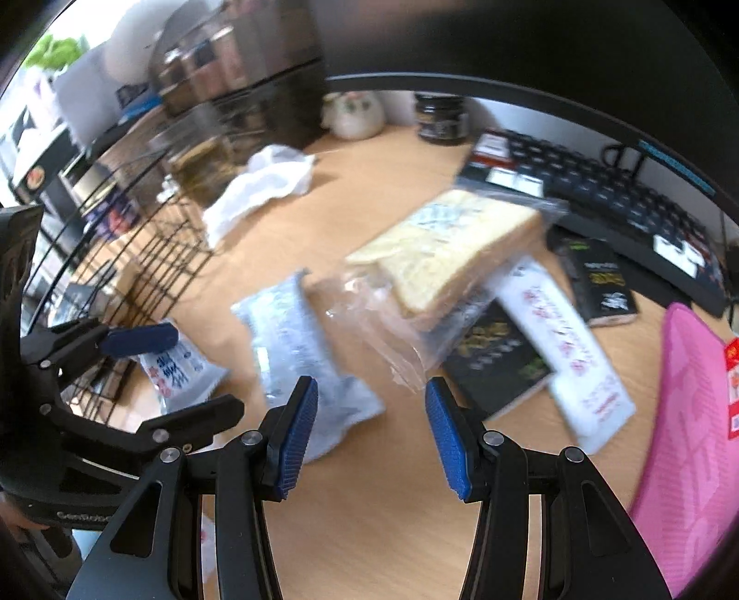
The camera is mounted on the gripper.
(1) Camera-to-desk at (x=370, y=531) range?
A: 210 mm
B: 112 mm
Solution: B
(2) How far is the spot at pixel (x=384, y=192) from where the picture was taken?
A: 740 mm
B: 1281 mm
C: 427 mm
D: 247 mm
Solution: D
(3) How far is the spot at pixel (x=278, y=472) from me, looking through this camera?
A: 107 mm
B: 65 mm
Solution: B
(4) Where along the depth axis is the pale blue snack packet at (x=305, y=365), counting from the camera?
A: 142 mm
B: 60 mm
C: 218 mm
D: 92 mm
Solution: A
(5) Estimate the camera's range to the spot at pixel (x=426, y=168).
A: 1141 mm
B: 124 mm
C: 260 mm
D: 545 mm
Solution: C
(6) What's the distance from my viewpoint to the spot at pixel (x=270, y=234)?
A: 244 mm
B: 123 mm
Solution: A
(7) Estimate the camera's range to the spot at pixel (x=191, y=195).
A: 126 mm
B: 188 mm
C: 281 mm
D: 420 mm
Solution: C
(8) I'm trying to figure out if the spot at pixel (x=607, y=271) or the spot at pixel (x=247, y=287) is closer to the camera. Which?
A: the spot at pixel (x=247, y=287)
B: the spot at pixel (x=607, y=271)
Solution: B
